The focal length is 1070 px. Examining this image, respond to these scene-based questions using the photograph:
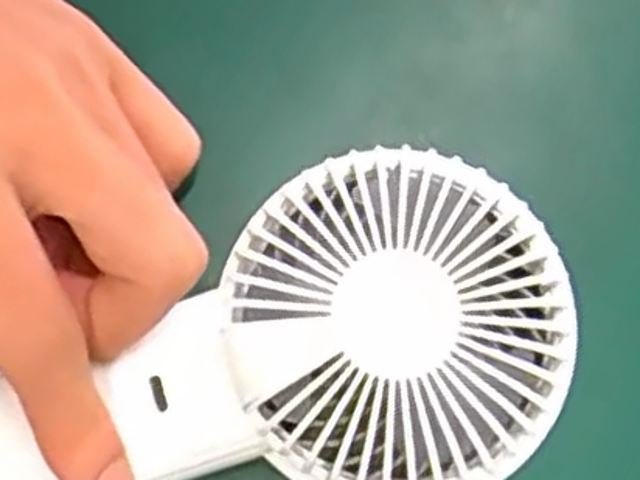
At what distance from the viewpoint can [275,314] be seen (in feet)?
0.795

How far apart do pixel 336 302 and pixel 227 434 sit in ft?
0.129

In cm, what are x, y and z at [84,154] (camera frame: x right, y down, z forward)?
(-4.9, -1.8, 22.2)

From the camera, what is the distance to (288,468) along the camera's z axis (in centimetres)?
26.8

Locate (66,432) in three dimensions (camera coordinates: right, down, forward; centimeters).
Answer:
(-5.3, 4.0, 22.7)

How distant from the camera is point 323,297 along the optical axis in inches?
9.47

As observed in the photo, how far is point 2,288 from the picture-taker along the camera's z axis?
21.6cm

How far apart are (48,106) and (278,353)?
0.074 meters

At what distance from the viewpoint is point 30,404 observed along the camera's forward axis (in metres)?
0.224

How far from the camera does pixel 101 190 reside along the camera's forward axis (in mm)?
222

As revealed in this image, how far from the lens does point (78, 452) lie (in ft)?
0.754

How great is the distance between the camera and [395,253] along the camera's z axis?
0.792 ft

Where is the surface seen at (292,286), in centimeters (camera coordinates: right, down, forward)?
(-0.6, 1.0, 24.3)

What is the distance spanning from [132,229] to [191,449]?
57 mm

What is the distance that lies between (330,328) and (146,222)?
48 mm

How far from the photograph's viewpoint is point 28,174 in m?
0.218

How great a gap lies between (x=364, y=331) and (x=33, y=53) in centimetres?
9.4
